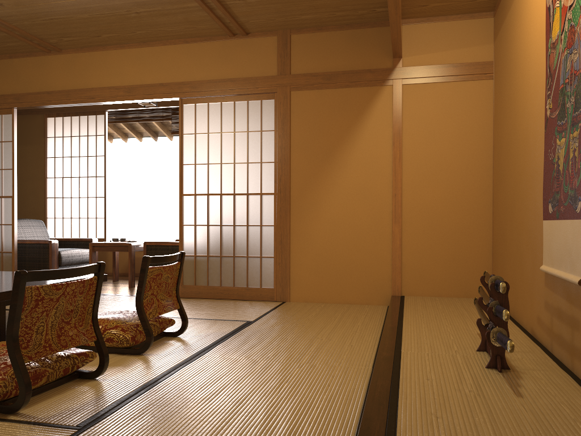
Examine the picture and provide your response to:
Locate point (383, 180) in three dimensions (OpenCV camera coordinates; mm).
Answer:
(818, -417, 4437)

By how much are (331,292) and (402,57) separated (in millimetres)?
2165

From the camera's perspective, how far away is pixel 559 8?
2347mm

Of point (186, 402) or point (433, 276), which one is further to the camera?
point (433, 276)

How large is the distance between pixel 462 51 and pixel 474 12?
0.33m

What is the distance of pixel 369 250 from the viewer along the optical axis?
14.7 feet

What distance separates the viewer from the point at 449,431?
153 centimetres

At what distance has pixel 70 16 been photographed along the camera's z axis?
4.34m

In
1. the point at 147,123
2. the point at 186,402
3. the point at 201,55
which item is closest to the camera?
the point at 186,402

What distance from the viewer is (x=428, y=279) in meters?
4.36

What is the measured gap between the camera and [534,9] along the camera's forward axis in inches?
113

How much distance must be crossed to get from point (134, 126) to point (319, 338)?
252 inches

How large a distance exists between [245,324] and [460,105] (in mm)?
2573

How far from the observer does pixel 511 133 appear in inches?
137

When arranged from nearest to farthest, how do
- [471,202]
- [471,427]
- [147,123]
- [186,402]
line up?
[471,427] < [186,402] < [471,202] < [147,123]

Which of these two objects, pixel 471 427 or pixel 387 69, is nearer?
pixel 471 427

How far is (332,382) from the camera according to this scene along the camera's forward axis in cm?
229

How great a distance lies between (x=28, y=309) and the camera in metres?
1.95

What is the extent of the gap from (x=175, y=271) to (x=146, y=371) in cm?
77

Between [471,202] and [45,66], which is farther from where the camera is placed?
[45,66]

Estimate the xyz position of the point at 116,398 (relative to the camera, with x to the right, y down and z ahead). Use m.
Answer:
(-0.72, 0.70, 2.08)

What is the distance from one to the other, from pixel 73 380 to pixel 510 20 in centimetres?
355

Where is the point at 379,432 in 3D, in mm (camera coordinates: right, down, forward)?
(270, 619, 1521)
